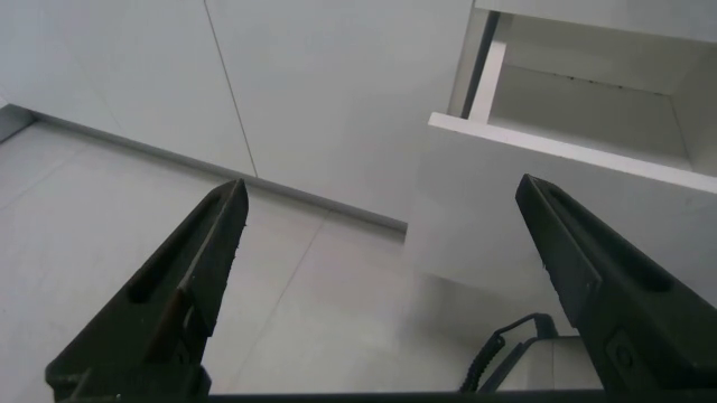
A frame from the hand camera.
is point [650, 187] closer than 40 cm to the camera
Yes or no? Yes.
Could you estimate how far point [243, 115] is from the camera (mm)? 673
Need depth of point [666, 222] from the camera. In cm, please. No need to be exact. 28
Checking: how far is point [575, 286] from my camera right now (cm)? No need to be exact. 10
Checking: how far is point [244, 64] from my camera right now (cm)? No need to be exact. 59
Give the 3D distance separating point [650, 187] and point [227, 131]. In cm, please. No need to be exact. 67
